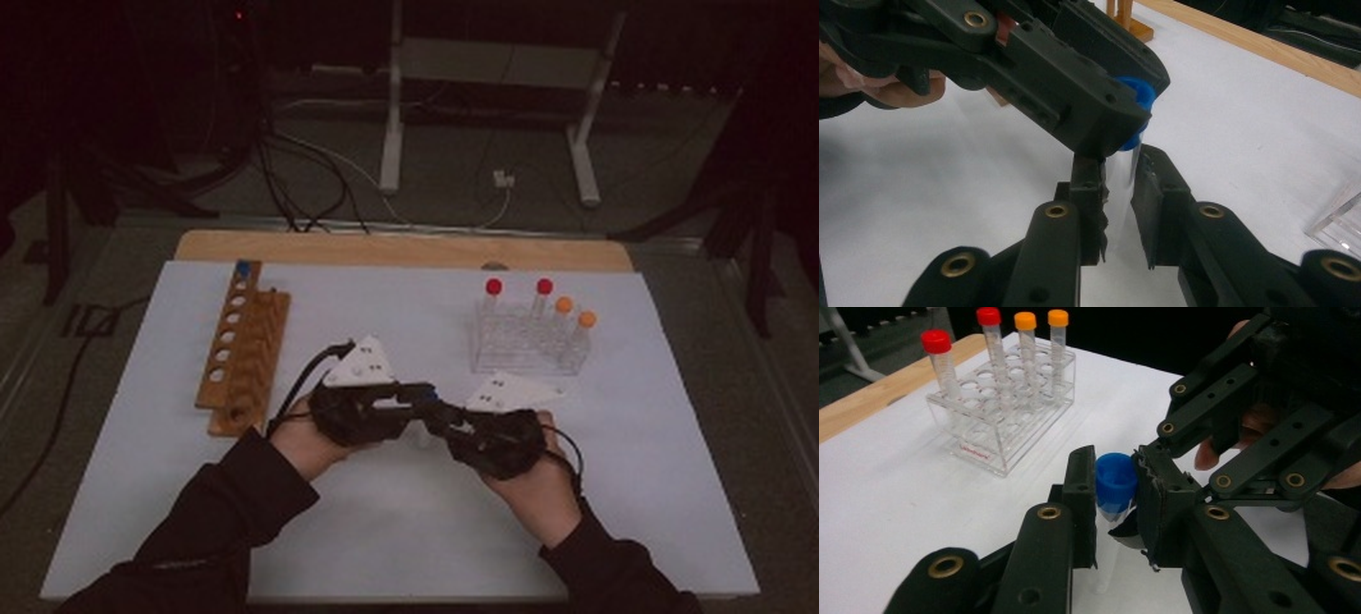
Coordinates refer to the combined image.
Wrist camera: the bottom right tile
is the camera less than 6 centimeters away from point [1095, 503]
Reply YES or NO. NO
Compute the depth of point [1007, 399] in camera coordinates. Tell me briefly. 27.0 centimeters from the camera.
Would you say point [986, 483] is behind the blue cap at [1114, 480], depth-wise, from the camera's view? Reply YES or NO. YES
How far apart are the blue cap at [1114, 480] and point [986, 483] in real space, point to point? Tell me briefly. Roughly 21.8 centimeters.
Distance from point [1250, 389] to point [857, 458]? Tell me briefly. About 36.4 centimeters, straight-line.
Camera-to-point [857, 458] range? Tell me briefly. About 29.4 centimeters.
